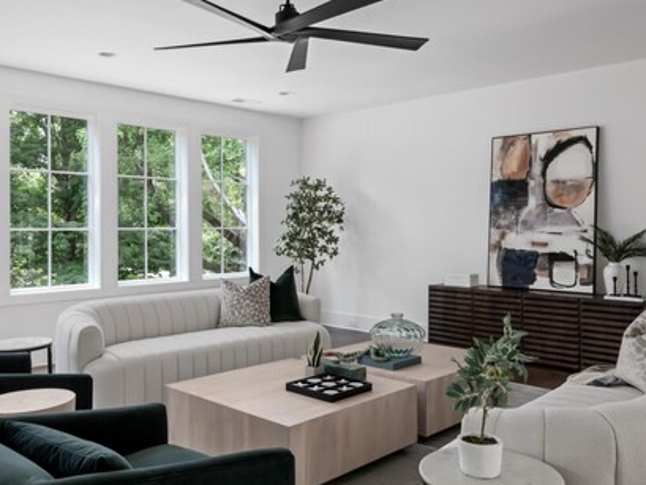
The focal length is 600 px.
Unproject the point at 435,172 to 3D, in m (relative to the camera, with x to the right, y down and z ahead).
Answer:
(1.23, -0.77, 6.63)

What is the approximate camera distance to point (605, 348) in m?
5.01

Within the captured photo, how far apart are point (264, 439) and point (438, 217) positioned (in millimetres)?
4233

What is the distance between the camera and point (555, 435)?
1885 mm

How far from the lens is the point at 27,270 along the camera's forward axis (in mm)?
5509

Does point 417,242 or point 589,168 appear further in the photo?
point 417,242

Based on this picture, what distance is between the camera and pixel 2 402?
2459 millimetres

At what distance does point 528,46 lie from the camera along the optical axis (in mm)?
4765

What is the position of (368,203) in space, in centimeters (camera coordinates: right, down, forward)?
(55, -48, 726)

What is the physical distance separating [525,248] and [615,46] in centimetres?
196

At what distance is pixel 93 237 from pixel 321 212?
258 cm

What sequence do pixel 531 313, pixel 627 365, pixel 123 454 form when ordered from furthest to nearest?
pixel 531 313 → pixel 627 365 → pixel 123 454

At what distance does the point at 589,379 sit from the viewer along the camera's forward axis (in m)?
3.37

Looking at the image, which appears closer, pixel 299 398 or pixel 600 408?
pixel 600 408

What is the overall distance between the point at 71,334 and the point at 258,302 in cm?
161

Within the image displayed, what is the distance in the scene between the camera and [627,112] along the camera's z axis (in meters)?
5.32

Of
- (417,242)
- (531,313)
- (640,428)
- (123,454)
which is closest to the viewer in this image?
(640,428)

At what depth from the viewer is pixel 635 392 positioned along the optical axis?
294 cm

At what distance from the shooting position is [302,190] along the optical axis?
283 inches

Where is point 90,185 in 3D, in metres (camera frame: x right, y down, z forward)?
(-2.35, -0.58, 5.96)

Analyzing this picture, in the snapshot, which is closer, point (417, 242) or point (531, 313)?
point (531, 313)

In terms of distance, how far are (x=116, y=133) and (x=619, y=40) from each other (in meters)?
4.64

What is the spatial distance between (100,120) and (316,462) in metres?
4.42
